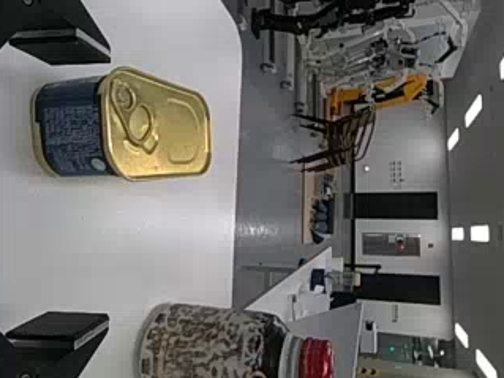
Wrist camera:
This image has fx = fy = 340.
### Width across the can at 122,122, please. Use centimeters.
About 5.1 centimetres, judging by the image.

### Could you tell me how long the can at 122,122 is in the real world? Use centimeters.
It comes to about 10.2 centimetres.

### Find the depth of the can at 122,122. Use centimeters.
Around 16.4 centimetres.

